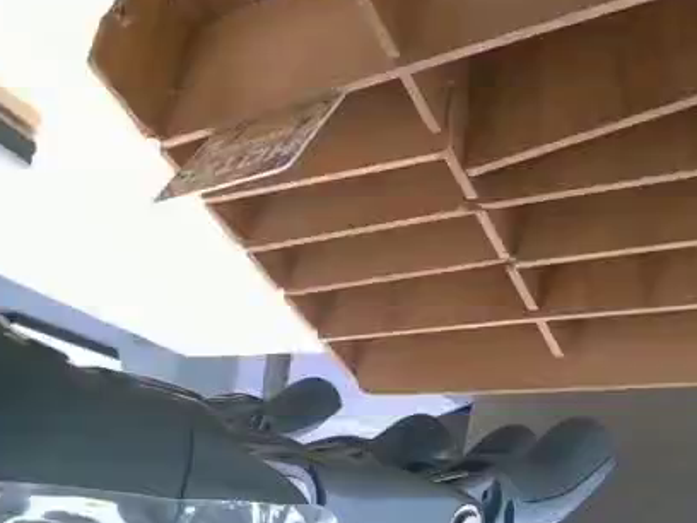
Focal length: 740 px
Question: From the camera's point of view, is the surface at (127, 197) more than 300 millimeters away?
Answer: yes

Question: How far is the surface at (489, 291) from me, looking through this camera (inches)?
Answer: 10.4 inches

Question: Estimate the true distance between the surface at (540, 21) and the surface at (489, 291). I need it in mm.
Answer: 114 millimeters

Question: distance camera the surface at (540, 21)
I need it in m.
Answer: 0.172 meters

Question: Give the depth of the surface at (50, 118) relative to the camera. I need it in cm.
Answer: 40.6 centimeters

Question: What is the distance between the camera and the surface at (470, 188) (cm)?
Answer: 21.8 centimeters

